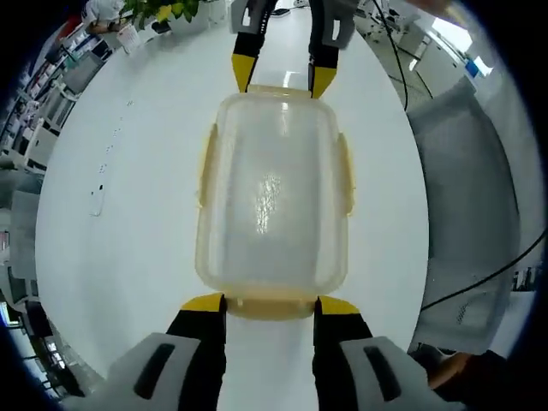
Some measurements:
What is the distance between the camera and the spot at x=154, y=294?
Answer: 0.200 m.
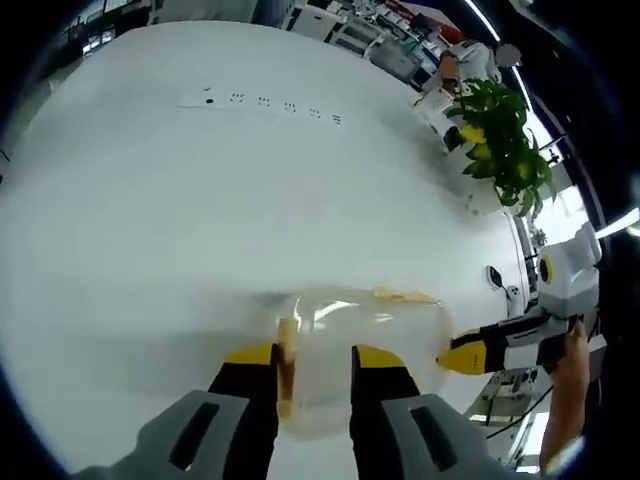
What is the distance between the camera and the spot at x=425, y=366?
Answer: 0.235 m.
